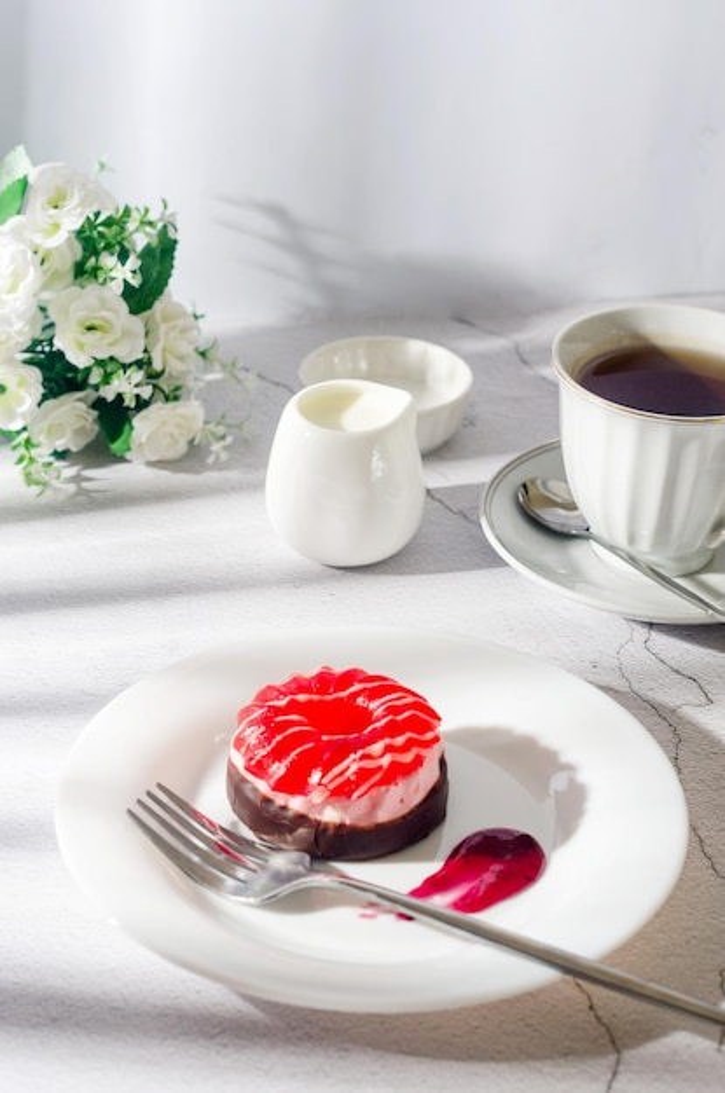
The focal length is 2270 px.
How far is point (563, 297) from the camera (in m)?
1.22
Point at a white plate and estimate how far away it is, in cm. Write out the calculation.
Position in the image: (497, 781)
Edge pixels: (56, 823), (685, 823)
Size in pixels = 685 − 56 = 629 px
True size ≈ 21.2 cm
Depth = focal length × true size ÷ size in pixels = 2270 × 21.2 ÷ 629 = 76.5 cm
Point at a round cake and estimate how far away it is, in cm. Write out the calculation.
Position in the image: (338, 765)
Edge pixels: (229, 756), (446, 774)
Size in pixels = √((446 − 229)² + (774 − 756)²) = 218 px
True size ≈ 7.2 cm
Depth = focal length × true size ÷ size in pixels = 2270 × 7.2 ÷ 218 = 75.0 cm
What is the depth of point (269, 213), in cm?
116.6
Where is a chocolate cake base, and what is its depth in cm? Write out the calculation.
Position in the image: (334, 833)
Edge pixels: (234, 814), (434, 828)
Size in pixels = √((434 − 234)² + (828 − 814)²) = 200 px
True size ≈ 6.6 cm
Depth = focal length × true size ÷ size in pixels = 2270 × 6.6 ÷ 200 = 74.9 cm
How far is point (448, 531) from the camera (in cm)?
98.4
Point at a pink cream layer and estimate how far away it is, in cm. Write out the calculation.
Position in the image: (362, 805)
Edge pixels: (262, 795), (432, 788)
Size in pixels = √((432 − 262)² + (795 − 788)²) = 170 px
True size ≈ 5.6 cm
Depth = focal length × true size ÷ size in pixels = 2270 × 5.6 ÷ 170 = 74.8 cm
